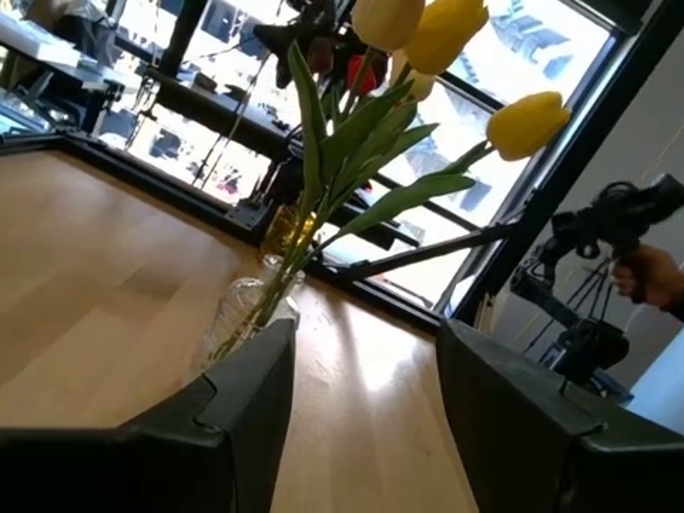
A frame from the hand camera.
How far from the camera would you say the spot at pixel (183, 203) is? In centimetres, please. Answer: Its depth is about 74.6 cm.
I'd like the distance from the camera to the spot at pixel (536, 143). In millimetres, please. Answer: 267 mm from the camera.
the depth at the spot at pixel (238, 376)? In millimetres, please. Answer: The spot at pixel (238, 376) sits about 73 mm away.
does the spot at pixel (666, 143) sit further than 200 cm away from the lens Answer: yep
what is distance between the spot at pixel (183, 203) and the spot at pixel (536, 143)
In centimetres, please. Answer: Around 60.7 cm, point to point.
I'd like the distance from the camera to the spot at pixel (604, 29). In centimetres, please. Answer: I'd say 336.6 cm.
